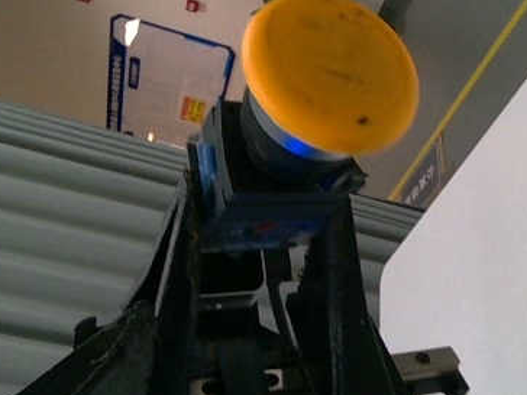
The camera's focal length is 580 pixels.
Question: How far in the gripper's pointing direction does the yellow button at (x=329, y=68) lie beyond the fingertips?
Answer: about 3.1 cm

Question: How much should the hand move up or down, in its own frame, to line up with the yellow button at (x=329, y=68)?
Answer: up 3.5 cm

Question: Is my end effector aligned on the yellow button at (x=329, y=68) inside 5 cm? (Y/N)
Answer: Y

